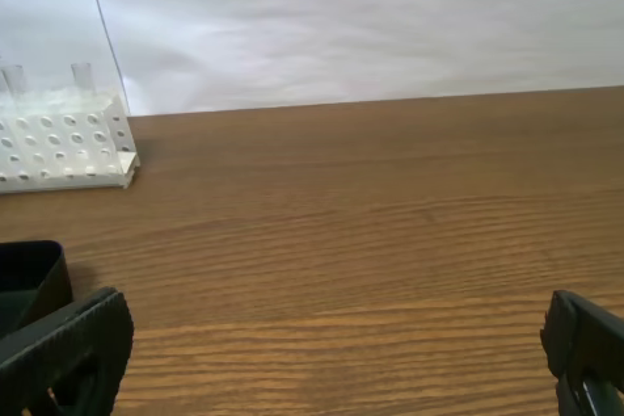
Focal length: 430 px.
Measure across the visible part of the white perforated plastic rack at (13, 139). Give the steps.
Physical size ≈ 12.1 cm
Opposite edges: (23, 81), (31, 191)
Size in pixels = √((31 - 23)² + (191 - 81)²) = 110 px
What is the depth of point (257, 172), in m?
0.473
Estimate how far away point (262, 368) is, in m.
0.272
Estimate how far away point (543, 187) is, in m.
0.440
